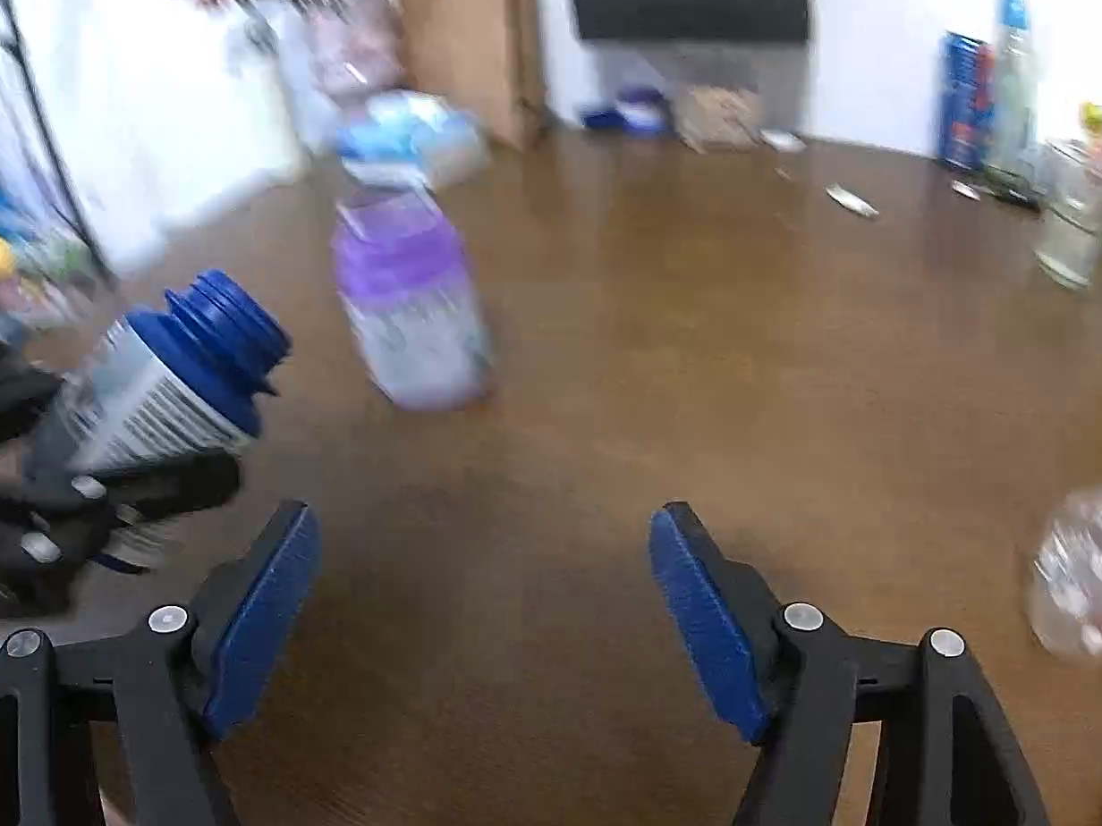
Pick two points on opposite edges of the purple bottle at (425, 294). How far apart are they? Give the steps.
Actual size: about 6.1 cm
Endpoints: (349, 316), (471, 282)
Apparent size = sqrt((471 - 349)^2 + (316 - 282)^2) = 127 px
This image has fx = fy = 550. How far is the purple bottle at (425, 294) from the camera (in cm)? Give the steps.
Distance from the camera = focal length * actual size / apparent size = 550 * 6.1 / 127 = 26.4 cm
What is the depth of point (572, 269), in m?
0.370
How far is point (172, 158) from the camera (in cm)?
112.6
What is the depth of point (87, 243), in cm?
85.8
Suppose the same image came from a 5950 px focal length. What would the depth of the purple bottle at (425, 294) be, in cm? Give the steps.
Distance from the camera = focal length * actual size / apparent size = 5950 * 6.1 / 127 = 285.8 cm
